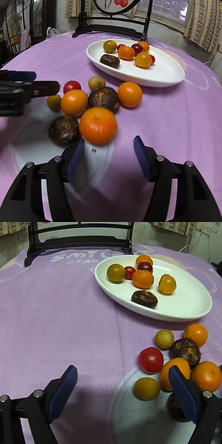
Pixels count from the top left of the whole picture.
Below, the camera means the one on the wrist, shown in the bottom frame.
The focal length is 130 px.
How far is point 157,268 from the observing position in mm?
322

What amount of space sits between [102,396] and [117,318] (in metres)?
0.116

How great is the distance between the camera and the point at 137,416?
12.0 centimetres

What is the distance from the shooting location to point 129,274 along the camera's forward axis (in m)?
0.262

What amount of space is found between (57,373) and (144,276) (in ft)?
0.729

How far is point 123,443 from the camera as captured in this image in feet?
0.328

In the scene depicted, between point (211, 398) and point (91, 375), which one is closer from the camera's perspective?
point (211, 398)

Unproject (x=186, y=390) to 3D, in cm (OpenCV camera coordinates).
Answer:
(5.1, 4.0, 7.6)

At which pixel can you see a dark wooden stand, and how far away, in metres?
(78,243), 0.373 metres

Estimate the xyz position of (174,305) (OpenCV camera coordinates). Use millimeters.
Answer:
(122, -54, 234)

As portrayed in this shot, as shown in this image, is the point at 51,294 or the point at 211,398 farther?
the point at 51,294

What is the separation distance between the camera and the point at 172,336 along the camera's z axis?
165 mm

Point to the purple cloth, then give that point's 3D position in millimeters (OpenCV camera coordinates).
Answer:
(34,322), at (-119, -15, 185)

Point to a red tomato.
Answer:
[150, 359]

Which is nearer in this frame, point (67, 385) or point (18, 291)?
point (67, 385)

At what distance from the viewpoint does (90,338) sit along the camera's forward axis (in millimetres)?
177

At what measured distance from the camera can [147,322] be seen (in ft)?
0.667

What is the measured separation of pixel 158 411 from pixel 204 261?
697 mm

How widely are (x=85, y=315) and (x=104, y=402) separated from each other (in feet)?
0.416

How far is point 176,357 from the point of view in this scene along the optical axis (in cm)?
13.9

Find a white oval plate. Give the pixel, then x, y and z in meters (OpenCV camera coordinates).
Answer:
(188, 305), at (0.156, -0.056, 0.238)
